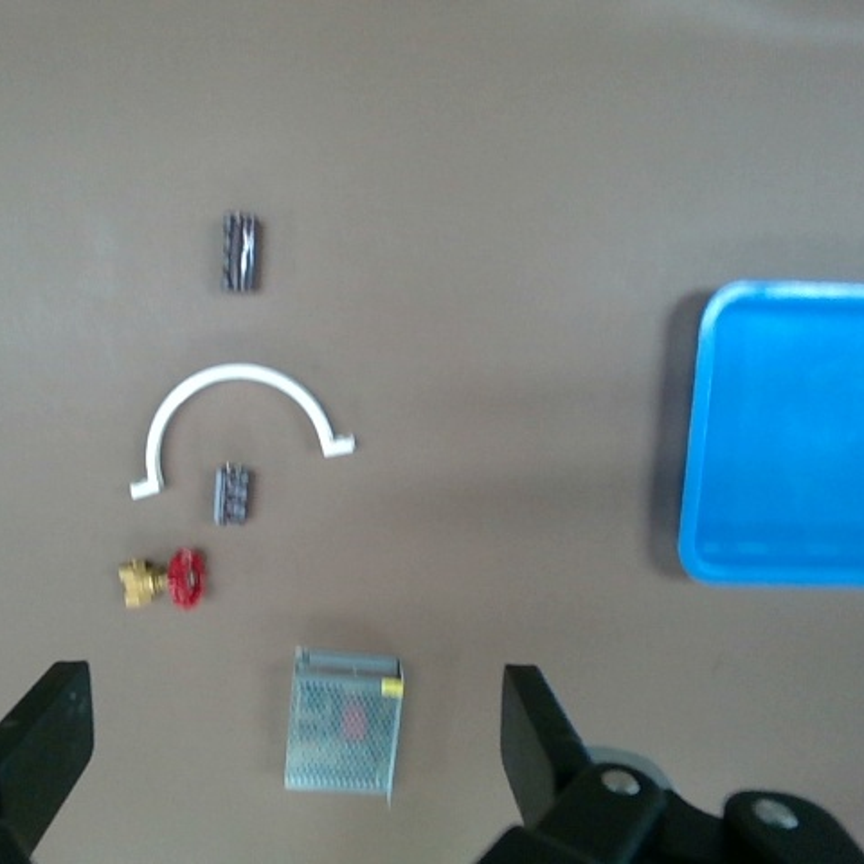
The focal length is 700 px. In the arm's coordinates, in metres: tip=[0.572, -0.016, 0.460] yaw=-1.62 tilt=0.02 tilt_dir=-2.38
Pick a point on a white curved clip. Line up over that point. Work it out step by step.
White curved clip: at (337, 445)
Spot straight below the gripper: (320, 455)
Gap right in the picture ≈ 0.014 m
Gap up in the picture ≈ 0.011 m
Picture right, in the arm's axes = (cos(yaw), sin(yaw)) = (cos(-1.62), sin(-1.62)) = (-0.049, -0.999)
Picture up, in the arm's axes = (-sin(yaw), cos(yaw)) = (0.999, -0.049)
Move = gap right * picture right + gap up * picture up = 0.014 * (-0.049, -0.999) + 0.011 * (0.999, -0.049) = (0.010, -0.015) m
Target = tip + move = (0.572, -0.016) + (0.010, -0.015) = (0.582, -0.031) m
Distance to move = sqrt(0.010^2 + (-0.015)^2) = 0.018 m
Lined up to begin with (within 0.02 m)? 0.018 < 0.02, so yes
